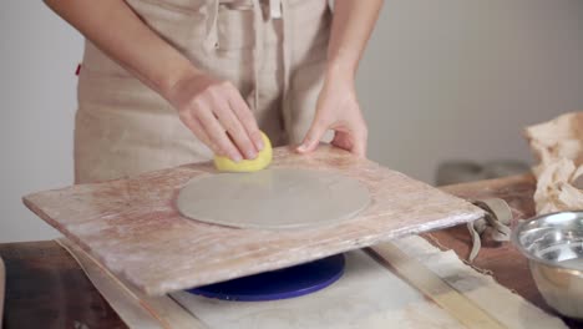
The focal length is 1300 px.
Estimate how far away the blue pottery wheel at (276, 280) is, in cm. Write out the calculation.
Edges: (189, 293), (344, 257)
Actual size ≈ 17.2 cm
Size in the image = √((344 - 189)² + (293 - 257)²) = 159 px
Distance from the camera = focal length · actual size / size in the image = 1300 · 17.2 / 159 = 140.6 cm
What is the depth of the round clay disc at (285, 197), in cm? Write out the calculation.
Edges: (176, 197), (370, 197)
Actual size ≈ 21.5 cm
Size in the image = 370 - 176 = 194 px
Distance from the camera = focal length · actual size / size in the image = 1300 · 21.5 / 194 = 144.1 cm
